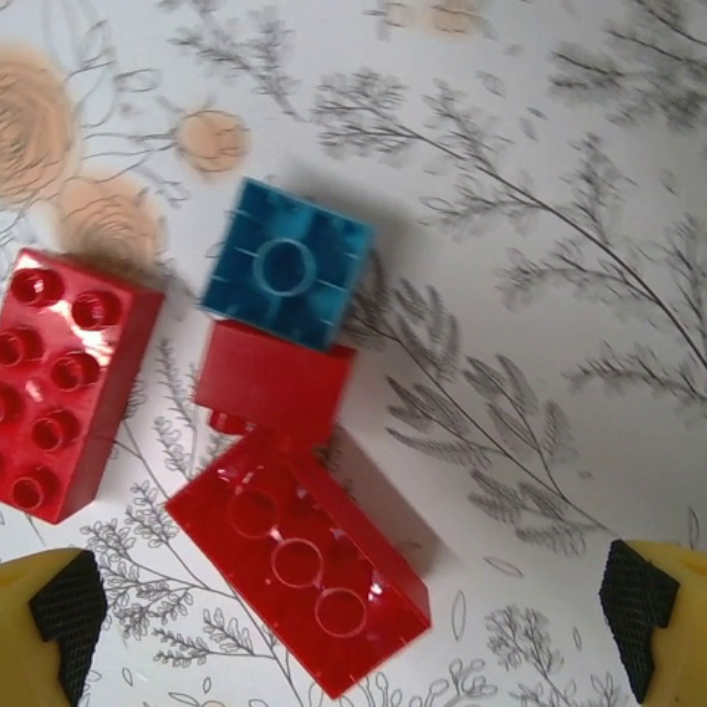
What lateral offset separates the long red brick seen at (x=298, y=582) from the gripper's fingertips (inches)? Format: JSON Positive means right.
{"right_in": -0.5}
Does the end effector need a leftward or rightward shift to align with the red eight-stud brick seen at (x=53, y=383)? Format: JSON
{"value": "left"}
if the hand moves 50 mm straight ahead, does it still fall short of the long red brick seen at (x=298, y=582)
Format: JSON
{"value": false}
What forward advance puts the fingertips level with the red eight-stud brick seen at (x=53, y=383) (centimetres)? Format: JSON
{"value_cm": 5.3}
